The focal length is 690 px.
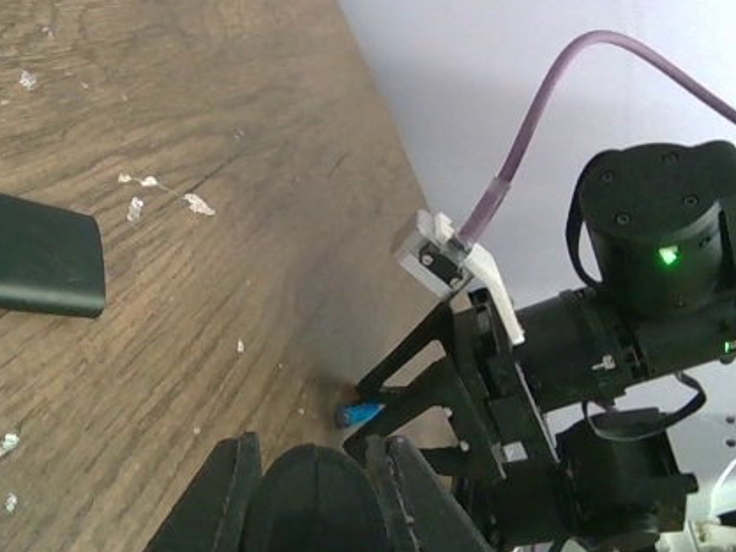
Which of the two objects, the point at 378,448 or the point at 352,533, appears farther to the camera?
the point at 378,448

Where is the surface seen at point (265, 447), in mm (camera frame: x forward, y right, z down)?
(326, -48, 80)

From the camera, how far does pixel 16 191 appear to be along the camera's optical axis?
229 mm

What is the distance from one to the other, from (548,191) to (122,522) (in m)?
0.637

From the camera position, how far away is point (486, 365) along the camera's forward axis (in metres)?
0.357

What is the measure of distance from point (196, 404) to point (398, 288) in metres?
0.299

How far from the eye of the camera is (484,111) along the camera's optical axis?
29.37 inches

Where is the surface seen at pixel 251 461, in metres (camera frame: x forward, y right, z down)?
(0.085, -0.014, 0.023)

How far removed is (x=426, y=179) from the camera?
30.97 inches

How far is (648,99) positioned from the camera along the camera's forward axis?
71.8 centimetres

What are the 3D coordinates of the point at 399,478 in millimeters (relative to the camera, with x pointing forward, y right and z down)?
(80, 3, 23)

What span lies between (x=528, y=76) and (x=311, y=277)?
0.414 m

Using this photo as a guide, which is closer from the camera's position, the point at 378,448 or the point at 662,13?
the point at 378,448

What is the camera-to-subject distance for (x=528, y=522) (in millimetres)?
532

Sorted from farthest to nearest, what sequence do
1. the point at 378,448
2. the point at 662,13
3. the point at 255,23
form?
the point at 662,13 → the point at 255,23 → the point at 378,448

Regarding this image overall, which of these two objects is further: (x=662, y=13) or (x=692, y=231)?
(x=662, y=13)

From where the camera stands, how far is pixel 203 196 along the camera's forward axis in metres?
0.342

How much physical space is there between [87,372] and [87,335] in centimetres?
1.4

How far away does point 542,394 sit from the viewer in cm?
37.2

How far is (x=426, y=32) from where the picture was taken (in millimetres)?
719

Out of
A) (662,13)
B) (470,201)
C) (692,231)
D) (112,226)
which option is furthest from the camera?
(470,201)

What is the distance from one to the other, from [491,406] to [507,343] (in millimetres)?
33

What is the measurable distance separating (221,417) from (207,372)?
20 mm
